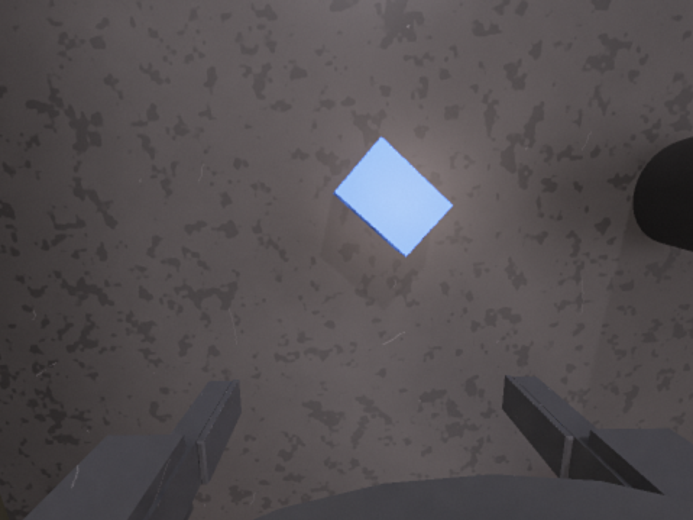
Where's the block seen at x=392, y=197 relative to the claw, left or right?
right
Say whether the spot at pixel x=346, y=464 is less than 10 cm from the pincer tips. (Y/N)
N
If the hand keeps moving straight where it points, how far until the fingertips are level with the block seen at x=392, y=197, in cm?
8.2 cm
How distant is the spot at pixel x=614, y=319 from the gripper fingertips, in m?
0.209 m
